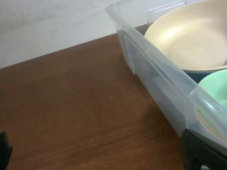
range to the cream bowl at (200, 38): 371 mm
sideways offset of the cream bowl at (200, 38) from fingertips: 218 mm to the right
